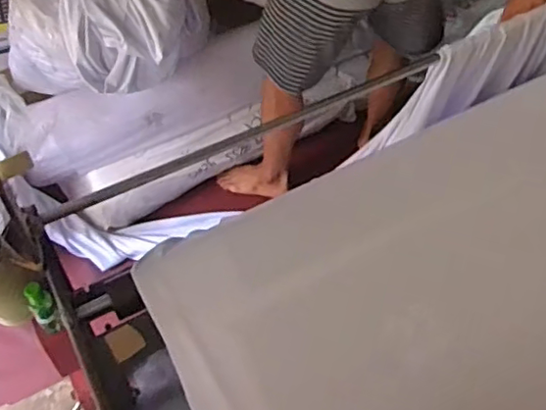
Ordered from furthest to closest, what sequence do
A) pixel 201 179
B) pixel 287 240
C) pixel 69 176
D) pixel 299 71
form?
pixel 201 179, pixel 69 176, pixel 299 71, pixel 287 240

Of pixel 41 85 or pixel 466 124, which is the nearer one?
pixel 466 124

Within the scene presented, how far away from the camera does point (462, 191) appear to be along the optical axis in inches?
42.69

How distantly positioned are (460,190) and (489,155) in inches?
3.88

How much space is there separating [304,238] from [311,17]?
2.237ft

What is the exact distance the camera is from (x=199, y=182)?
190.5 centimetres

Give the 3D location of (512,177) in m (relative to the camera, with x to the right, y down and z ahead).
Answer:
(0.425, -0.053, 1.112)

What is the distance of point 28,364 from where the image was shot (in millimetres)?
1573

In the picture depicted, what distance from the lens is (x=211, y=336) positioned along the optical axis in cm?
81.2

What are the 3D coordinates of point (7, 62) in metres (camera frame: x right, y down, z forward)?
(-0.776, -0.416, 1.699)

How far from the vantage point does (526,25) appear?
1.25 meters

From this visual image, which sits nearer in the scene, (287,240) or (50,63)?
(287,240)

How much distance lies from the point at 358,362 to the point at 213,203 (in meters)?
1.22

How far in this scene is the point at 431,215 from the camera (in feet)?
3.37

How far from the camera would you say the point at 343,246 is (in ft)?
3.01

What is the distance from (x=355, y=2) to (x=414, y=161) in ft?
1.33

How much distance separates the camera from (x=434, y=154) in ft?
3.80

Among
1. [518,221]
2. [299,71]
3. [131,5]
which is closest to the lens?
[518,221]

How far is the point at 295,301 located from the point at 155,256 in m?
0.21

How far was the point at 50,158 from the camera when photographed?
162.4 centimetres

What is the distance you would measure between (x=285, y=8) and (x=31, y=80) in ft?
2.47

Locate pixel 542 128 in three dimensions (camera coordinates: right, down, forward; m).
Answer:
(0.495, -0.143, 1.143)

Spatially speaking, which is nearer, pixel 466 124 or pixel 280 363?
pixel 280 363
